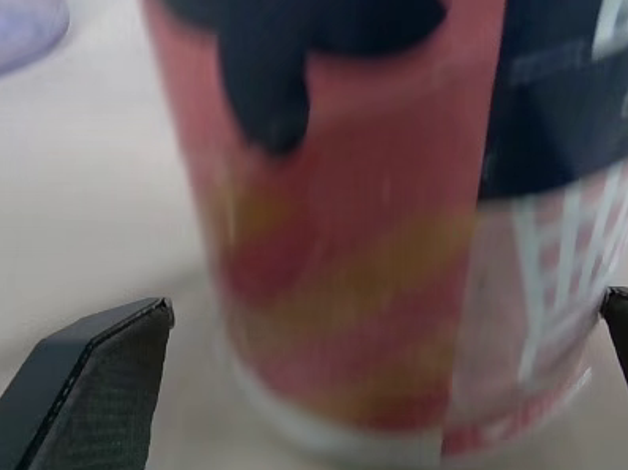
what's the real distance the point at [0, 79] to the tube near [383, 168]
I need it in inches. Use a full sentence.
The Euclidean distance from the point at [0, 79] to the tube near [383, 168] measures 7.1in.
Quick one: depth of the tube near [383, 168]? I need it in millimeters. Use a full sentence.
In camera coordinates, the tube near [383, 168] has a depth of 61mm.
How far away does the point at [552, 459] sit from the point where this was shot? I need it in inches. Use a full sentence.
The point at [552, 459] has a depth from the camera of 3.6in.
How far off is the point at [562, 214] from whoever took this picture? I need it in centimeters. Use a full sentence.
The point at [562, 214] lies at roughly 6.6cm from the camera.
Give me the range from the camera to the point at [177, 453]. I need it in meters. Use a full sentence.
The z-distance from the camera to the point at [177, 453] is 0.097m.
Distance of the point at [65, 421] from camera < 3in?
yes
